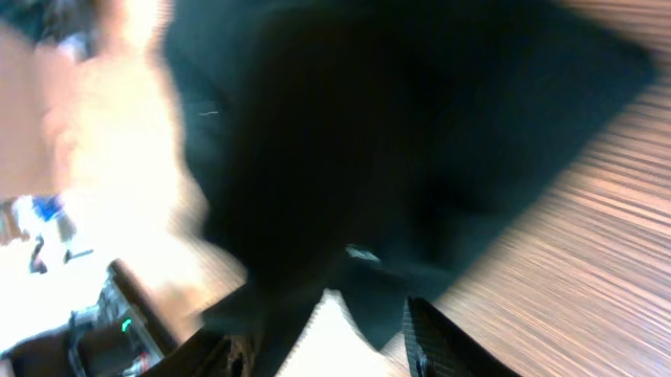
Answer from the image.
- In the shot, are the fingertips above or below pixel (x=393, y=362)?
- above
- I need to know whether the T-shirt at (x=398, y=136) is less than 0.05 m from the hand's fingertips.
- no
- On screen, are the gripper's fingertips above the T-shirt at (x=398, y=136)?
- no
